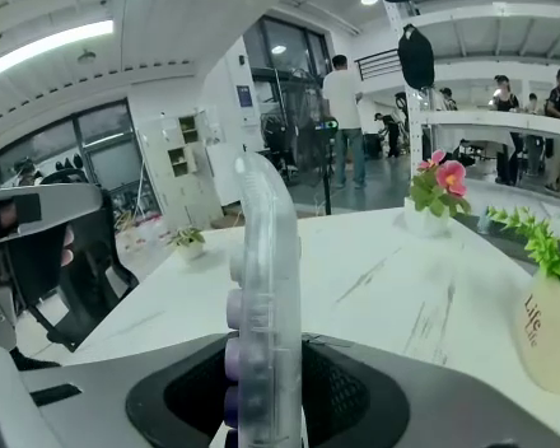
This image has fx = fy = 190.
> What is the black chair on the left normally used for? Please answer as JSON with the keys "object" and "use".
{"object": "black chair", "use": "sitting on"}
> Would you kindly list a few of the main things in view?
White table, potted plants, chair, cabinet, people, clear object
> Point 143,269 — depth in centimeters? Format: JSON
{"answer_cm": 202}
> Is point 414,234 more in the foreground than point 103,166? Format: JSON
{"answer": true}
> What is the Euclidean distance between point 103,166 and the white marble table seen at 409,281 in centimeters? Format: JSON
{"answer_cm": 388}
> How much extra distance from the camera does point 343,270 have compared with the white marble table seen at 409,281 in centimeters? Format: JSON
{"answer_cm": 5}
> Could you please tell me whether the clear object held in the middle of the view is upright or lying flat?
Upright
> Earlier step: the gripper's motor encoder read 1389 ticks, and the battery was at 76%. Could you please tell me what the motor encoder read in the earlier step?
1389 ticks
